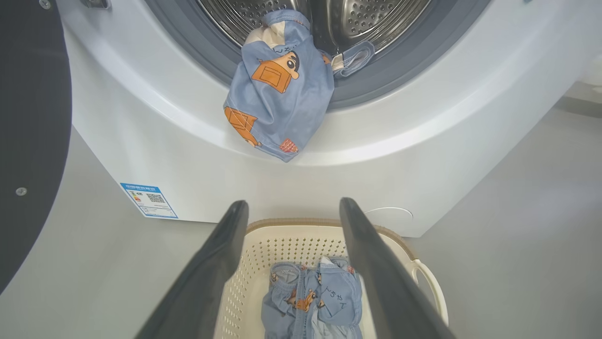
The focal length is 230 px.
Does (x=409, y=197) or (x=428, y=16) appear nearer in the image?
(x=428, y=16)

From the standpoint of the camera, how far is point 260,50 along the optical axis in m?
0.243

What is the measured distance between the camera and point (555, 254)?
1.619 ft

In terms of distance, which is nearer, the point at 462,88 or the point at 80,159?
the point at 462,88

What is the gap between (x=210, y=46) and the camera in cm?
24.6

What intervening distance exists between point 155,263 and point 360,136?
0.418 meters

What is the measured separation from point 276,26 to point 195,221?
1.299 ft

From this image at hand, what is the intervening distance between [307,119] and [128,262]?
1.380ft

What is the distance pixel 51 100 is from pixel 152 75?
0.302 feet

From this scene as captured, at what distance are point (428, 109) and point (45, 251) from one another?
2.211 ft

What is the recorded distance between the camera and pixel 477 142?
0.919ft

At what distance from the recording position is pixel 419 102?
0.261 metres

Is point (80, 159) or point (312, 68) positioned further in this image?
point (80, 159)

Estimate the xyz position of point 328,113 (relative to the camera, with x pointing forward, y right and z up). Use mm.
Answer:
(281, 34, 62)

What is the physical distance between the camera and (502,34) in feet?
0.664

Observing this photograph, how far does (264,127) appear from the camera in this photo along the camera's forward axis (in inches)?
9.66

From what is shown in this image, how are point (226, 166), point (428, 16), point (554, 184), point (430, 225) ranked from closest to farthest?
point (428, 16) < point (226, 166) < point (430, 225) < point (554, 184)

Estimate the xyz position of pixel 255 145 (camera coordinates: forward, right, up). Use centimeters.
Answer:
(25.3, -4.8, 2.1)

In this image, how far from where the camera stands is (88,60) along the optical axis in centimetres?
22.1

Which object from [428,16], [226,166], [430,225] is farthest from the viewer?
[430,225]

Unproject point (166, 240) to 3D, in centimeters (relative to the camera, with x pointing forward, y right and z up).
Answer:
(44.6, -25.7, -14.5)

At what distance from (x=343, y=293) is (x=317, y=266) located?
0.203ft

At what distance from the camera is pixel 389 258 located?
0.227ft
